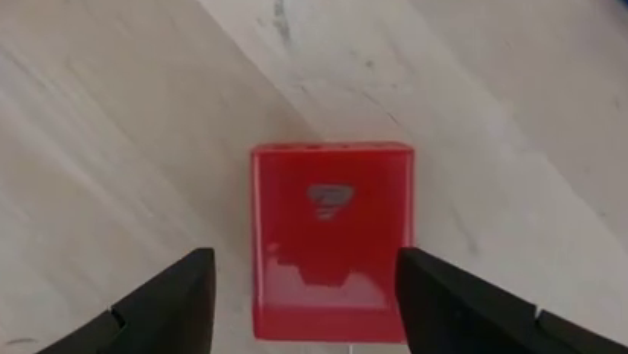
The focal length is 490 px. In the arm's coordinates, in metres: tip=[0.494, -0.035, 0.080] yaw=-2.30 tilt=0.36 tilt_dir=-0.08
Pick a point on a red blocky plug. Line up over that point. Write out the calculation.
Red blocky plug: pixel (334, 241)
Going straight down, the gripper lands at: (317, 242)
Error right in the image ≈ 0.004 m
Error up in the image ≈ 0.000 m
Image right, in the arm's axes = (cos(yaw), sin(yaw)) = (cos(-2.30), sin(-2.30)) = (-0.666, -0.746)
Image up, in the arm's axes = (-sin(yaw), cos(yaw)) = (0.746, -0.666)
Move = error right × image right + error up × image up = 0.004 × (-0.666, -0.746) + 0.000 × (0.746, -0.666) = (-0.003, -0.003) m
Goal = tip + move = (0.494, -0.035) + (-0.003, -0.003) = (0.491, -0.038) m
Length of the move = √((-0.003)² + (-0.003)²) = 0.004 m
Lined up before the move (within 0.02 m)? 0.004 < 0.02, so yes
